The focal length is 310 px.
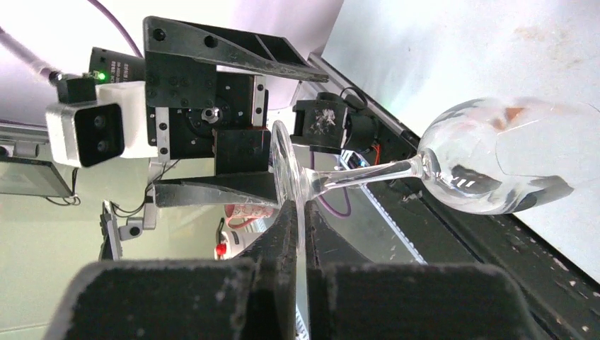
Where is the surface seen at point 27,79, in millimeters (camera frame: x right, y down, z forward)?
(-508, -167, 556)

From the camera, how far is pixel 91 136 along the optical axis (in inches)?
7.97

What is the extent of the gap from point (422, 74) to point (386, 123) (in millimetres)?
91

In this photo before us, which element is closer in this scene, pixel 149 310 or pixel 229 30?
pixel 149 310

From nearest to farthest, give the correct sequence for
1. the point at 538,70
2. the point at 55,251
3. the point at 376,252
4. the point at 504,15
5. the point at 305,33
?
the point at 538,70 < the point at 504,15 < the point at 376,252 < the point at 305,33 < the point at 55,251

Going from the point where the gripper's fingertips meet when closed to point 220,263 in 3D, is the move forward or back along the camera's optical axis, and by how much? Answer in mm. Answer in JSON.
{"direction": "back", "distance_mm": 114}

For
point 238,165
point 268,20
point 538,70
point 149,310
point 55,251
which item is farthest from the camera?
point 55,251

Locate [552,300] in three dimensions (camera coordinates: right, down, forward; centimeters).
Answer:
(24.3, 12.7, 29.3)

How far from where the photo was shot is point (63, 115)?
0.616 feet

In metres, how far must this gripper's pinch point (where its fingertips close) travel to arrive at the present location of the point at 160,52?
0.143

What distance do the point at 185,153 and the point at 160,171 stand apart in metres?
0.029

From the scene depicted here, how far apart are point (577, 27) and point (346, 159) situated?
1.188ft

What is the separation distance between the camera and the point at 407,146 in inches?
17.82

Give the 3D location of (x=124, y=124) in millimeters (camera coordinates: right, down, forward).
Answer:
(-134, -35, 227)

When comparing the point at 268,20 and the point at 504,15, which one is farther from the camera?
the point at 268,20

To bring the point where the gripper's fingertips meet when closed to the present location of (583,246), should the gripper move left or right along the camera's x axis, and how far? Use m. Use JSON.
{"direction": "right", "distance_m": 0.261}

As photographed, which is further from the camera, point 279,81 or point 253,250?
point 279,81

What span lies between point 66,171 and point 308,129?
588 millimetres

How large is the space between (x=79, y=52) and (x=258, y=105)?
1.684 ft

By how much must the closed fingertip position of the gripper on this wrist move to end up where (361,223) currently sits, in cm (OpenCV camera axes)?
(10.4, 7.4, 38.2)

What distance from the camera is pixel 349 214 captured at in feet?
1.839

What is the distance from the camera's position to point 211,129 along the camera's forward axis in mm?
251

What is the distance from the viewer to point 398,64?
491 mm

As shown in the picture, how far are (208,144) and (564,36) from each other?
0.365 m

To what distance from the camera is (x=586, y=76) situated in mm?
288

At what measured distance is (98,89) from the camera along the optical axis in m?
0.215

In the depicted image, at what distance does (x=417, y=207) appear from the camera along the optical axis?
433 mm
